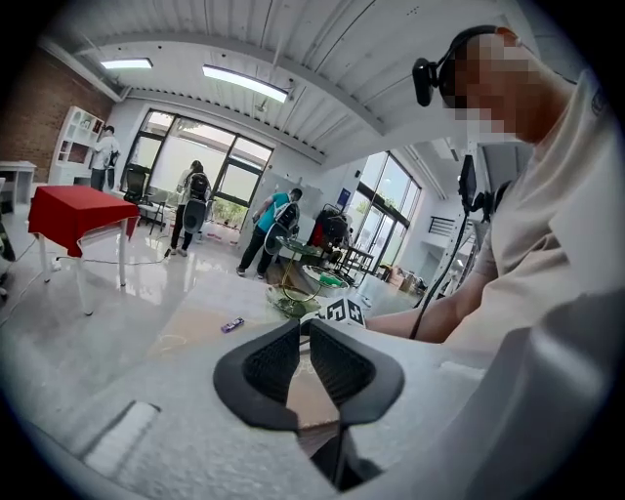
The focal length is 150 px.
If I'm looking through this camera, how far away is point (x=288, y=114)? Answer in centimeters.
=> 219.3
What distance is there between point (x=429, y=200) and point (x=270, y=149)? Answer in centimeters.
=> 654.2
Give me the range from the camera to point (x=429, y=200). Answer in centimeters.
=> 526.3
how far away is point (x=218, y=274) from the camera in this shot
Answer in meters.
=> 0.604
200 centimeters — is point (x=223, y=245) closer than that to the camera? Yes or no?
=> no
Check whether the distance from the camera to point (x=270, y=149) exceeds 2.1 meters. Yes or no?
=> yes
